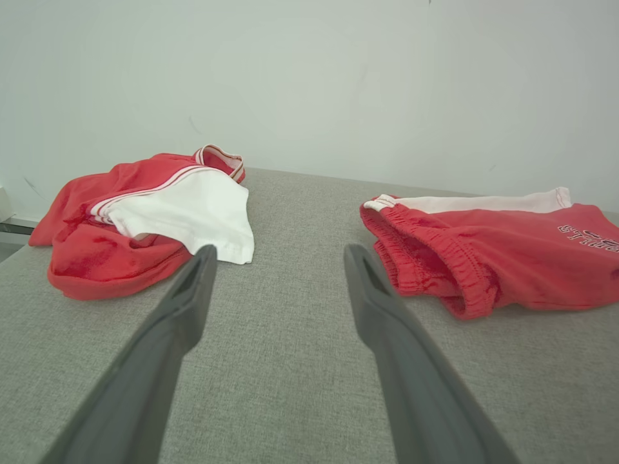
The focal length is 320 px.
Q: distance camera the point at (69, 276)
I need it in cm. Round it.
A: 20 cm.
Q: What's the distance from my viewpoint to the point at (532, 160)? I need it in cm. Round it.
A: 60 cm.
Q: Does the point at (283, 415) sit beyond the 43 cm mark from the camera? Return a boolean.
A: False
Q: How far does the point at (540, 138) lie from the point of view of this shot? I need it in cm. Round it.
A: 59 cm.
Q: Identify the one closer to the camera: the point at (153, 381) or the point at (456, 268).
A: The point at (153, 381).
